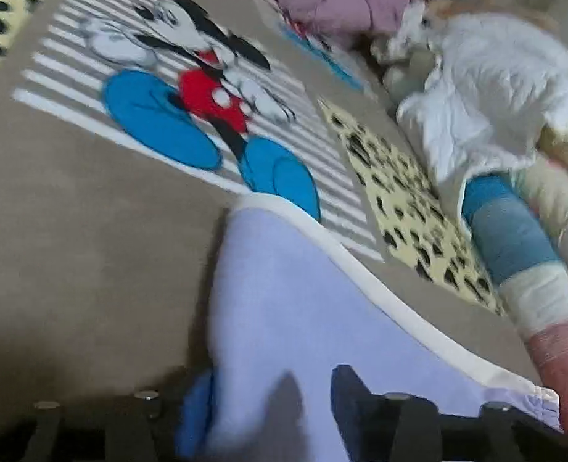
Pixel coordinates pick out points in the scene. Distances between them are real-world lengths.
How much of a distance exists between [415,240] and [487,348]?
0.14 metres

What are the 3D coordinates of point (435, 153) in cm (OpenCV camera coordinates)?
(24.8, -13.0, 72.3)

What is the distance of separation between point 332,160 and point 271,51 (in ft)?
0.72

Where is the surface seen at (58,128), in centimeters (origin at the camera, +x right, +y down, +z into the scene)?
(-11.6, -5.5, 21.4)

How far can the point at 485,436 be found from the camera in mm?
81

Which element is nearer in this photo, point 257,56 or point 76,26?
point 76,26

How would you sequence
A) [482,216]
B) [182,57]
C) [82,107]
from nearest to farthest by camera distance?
[82,107]
[182,57]
[482,216]

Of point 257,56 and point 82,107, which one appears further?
point 257,56

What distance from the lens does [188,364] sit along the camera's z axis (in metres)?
0.18

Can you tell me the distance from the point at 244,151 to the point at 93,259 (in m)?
0.18

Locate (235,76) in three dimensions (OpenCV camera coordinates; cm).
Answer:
(-4.6, -15.0, 42.6)

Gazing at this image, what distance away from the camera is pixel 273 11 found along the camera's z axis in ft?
2.62

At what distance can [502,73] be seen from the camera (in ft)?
2.39

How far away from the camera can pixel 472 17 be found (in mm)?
958

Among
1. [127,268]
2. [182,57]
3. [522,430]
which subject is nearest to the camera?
[522,430]

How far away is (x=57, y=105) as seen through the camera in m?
0.22

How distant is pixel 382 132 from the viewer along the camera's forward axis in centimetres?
71.7

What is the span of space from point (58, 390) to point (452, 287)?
17.37 inches

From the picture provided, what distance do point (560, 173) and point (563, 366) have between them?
30.0 centimetres

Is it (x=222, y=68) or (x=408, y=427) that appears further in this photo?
(x=222, y=68)

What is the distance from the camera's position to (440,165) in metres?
0.71

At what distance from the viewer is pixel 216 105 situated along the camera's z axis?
1.181 ft

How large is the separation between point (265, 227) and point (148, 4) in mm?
315
